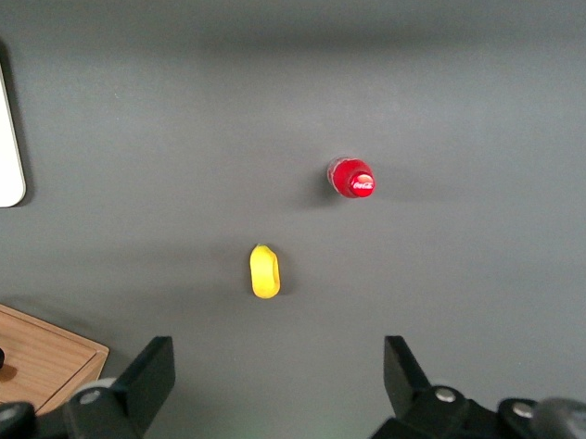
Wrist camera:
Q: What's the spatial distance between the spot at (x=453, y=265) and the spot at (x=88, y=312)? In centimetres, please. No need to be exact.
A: 62 cm
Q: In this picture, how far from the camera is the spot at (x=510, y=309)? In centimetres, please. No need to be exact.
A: 64 cm
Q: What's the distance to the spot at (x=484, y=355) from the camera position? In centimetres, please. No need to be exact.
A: 66 cm
